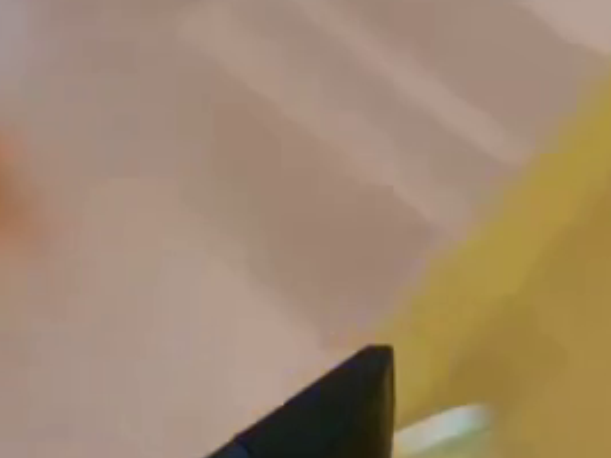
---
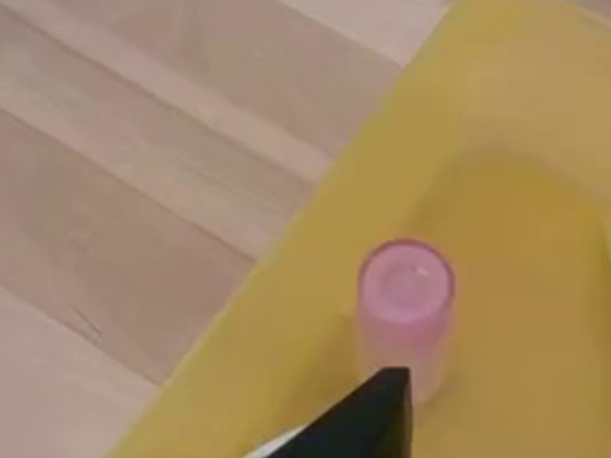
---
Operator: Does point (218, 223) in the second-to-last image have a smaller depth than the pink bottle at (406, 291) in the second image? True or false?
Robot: False.
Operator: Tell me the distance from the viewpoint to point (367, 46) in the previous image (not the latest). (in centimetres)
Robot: 27 centimetres.
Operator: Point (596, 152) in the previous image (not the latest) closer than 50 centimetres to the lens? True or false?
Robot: True.
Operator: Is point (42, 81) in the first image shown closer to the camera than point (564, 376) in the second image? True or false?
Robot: False.
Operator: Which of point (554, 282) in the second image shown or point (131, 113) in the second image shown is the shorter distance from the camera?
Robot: Point (554, 282) in the second image shown.
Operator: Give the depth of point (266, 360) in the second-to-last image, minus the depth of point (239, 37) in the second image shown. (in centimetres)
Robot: -6 centimetres.
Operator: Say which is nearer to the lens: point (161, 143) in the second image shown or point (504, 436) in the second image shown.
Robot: Point (504, 436) in the second image shown.
